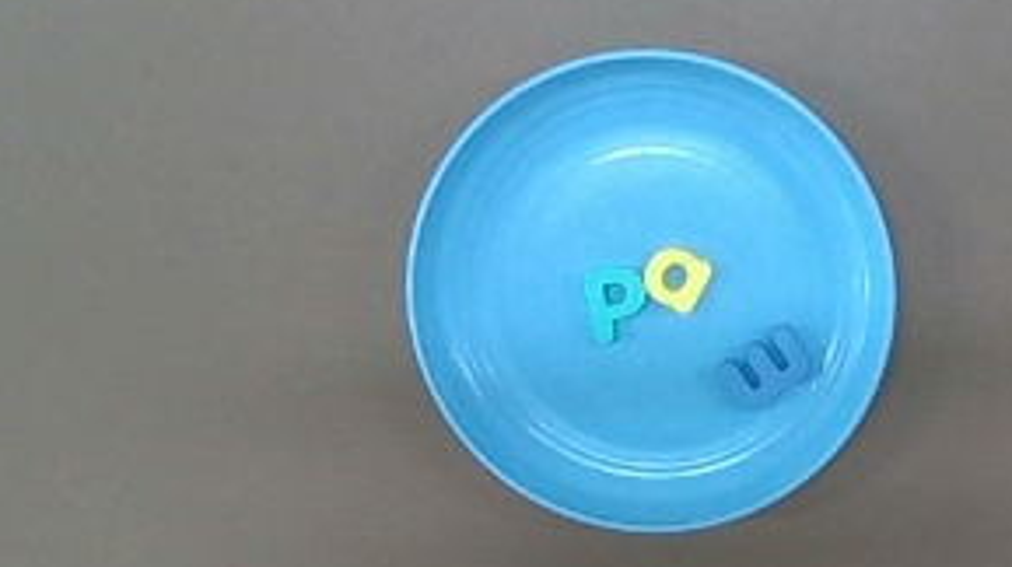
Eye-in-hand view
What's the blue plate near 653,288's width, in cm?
Probably around 19.7 centimetres.

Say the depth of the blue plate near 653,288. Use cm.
About 56.2 centimetres from the camera.

